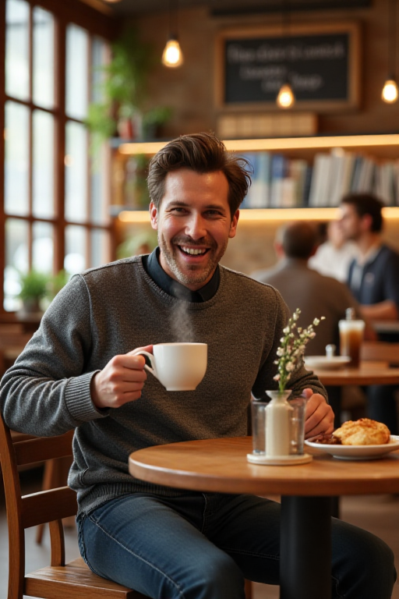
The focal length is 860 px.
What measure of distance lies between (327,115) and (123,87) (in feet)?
5.29

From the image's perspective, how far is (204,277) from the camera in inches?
72.9

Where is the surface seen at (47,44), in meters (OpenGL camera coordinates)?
(-1.10, 1.84, -6.19)

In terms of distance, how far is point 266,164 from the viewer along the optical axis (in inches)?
259

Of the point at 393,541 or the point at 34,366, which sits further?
the point at 393,541

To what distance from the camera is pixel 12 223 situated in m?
5.73

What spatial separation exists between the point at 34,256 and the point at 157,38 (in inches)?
92.1

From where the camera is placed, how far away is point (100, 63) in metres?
7.00

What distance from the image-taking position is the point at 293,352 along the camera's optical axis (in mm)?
1547

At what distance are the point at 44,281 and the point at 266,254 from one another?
207 cm

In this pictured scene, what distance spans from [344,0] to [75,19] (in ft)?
6.74

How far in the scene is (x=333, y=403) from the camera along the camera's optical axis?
3600 millimetres

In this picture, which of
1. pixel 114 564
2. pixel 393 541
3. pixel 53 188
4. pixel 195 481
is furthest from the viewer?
pixel 53 188

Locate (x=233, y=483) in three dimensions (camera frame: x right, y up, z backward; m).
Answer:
(0.05, -0.28, -1.29)

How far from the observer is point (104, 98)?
687cm

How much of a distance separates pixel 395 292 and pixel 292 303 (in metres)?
1.64

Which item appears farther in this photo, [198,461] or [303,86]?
[303,86]

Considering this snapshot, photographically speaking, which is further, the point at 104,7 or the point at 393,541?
the point at 104,7

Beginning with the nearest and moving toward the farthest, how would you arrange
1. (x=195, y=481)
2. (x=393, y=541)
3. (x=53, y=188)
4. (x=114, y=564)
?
1. (x=195, y=481)
2. (x=114, y=564)
3. (x=393, y=541)
4. (x=53, y=188)

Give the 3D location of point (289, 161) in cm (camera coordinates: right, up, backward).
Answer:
(70, 107, -666)

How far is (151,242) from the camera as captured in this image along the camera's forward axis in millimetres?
6879

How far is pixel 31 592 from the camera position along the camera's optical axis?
5.75 feet

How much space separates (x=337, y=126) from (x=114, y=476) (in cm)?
537
